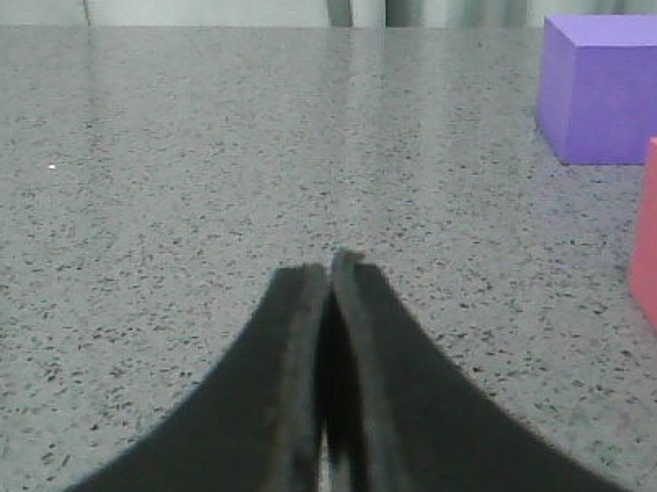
If the gripper was sweeping leftward in the camera view to line up with the purple block seen at <623, 77> and stopped now, which describes its error, stopped short or overshot?
Options: stopped short | overshot
Answer: overshot
As seen from the camera, a string stretched from the purple block seen at <623, 77> to the gripper would run in which direction, left or right?
Options: right | left
Answer: left
